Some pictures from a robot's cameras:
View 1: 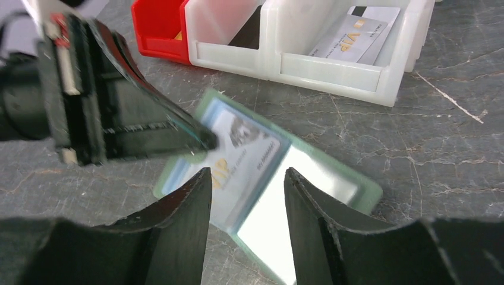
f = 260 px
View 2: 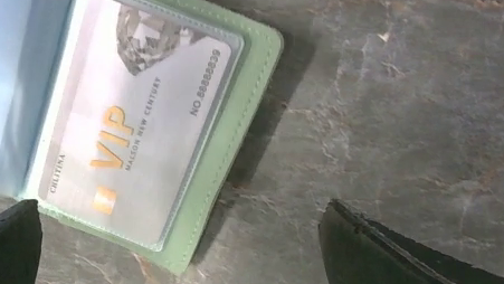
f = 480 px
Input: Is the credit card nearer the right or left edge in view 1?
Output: right
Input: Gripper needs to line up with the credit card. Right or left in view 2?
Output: left
